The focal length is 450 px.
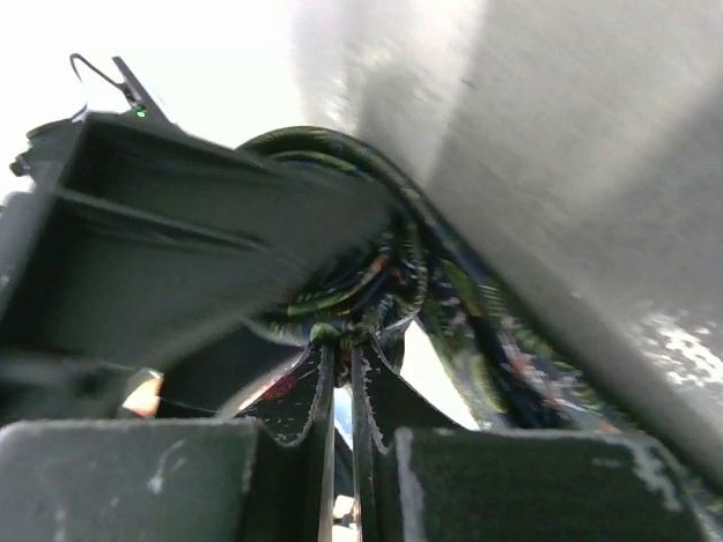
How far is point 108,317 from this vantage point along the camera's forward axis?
0.100m

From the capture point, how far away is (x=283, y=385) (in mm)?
94

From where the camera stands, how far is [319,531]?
2.50 inches

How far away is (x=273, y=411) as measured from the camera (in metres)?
0.079

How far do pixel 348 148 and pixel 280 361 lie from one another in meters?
0.076

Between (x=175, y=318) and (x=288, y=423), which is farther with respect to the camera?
(x=175, y=318)

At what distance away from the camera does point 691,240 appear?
6.6 centimetres

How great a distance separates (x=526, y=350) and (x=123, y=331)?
0.314 feet

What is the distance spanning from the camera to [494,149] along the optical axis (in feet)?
0.294

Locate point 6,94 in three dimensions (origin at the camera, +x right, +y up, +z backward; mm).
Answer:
(-532, 265, -668)

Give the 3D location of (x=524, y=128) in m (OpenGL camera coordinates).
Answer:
(0.029, 0.025, -0.080)

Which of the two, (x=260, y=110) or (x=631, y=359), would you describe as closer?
(x=631, y=359)

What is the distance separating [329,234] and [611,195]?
63 mm

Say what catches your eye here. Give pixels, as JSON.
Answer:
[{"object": "tie", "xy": [370, 271]}]

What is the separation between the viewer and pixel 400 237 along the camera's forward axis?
13.2cm

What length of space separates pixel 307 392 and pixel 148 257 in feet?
0.167

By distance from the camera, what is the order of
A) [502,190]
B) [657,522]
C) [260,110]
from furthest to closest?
[260,110]
[502,190]
[657,522]

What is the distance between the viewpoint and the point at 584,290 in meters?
0.091
